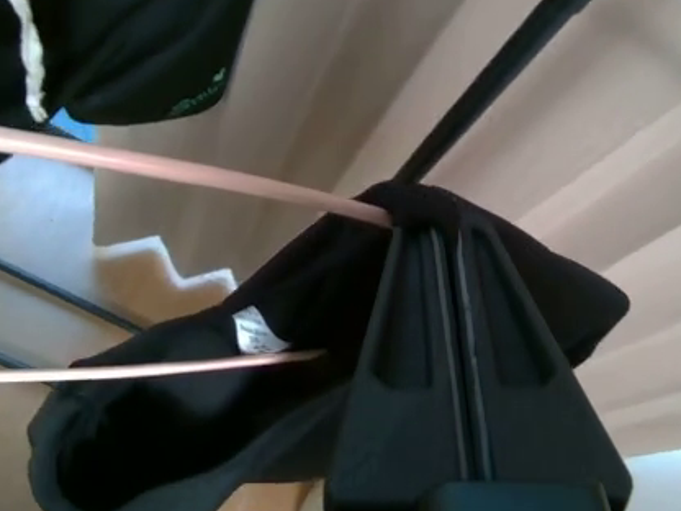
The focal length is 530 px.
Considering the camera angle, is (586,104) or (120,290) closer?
(586,104)

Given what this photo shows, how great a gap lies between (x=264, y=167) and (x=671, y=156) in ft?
2.062

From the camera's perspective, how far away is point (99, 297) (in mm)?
1183

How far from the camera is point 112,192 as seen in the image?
3.686 feet

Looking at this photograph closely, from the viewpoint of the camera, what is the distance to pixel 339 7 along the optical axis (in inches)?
23.84

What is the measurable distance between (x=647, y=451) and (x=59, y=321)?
1.320m

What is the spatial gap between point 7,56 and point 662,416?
1.227 meters

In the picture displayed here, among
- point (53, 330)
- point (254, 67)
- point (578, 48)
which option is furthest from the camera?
point (53, 330)

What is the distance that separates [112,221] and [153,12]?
71.8 cm

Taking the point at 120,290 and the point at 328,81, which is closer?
the point at 328,81

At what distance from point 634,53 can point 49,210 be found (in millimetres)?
1166

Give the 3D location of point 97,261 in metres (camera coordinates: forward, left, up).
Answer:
(1.211, 0.521, -0.011)

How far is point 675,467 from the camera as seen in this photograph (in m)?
1.043

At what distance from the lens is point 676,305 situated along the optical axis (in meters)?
0.779

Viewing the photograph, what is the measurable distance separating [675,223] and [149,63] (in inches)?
26.89

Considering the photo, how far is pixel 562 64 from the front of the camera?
568 mm

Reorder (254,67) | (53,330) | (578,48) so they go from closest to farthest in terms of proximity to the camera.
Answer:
(578,48), (254,67), (53,330)

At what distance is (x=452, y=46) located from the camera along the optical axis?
615mm

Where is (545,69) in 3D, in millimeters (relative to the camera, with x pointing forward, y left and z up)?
(581, -235, 214)

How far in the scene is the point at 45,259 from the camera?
1170 mm

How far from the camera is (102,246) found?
1.226 meters

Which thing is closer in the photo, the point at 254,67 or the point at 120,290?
the point at 254,67

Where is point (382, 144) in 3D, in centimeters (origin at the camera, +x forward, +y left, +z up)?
(80.0, -6.4, 16.8)
